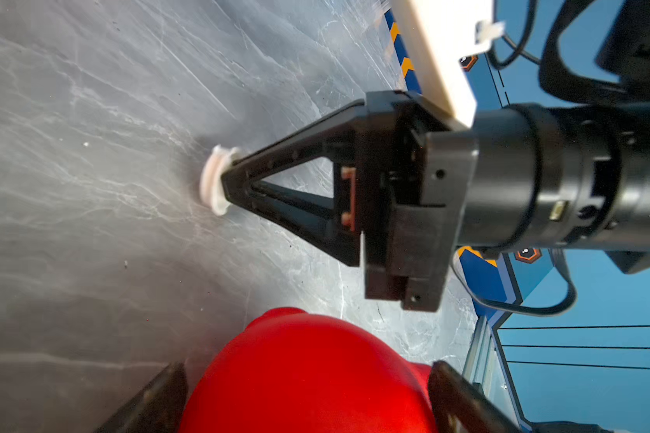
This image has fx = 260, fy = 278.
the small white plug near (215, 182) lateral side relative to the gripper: left
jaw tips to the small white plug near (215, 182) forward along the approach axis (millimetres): 78
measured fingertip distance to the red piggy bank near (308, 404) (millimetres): 25
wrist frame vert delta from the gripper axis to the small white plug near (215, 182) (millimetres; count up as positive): 44
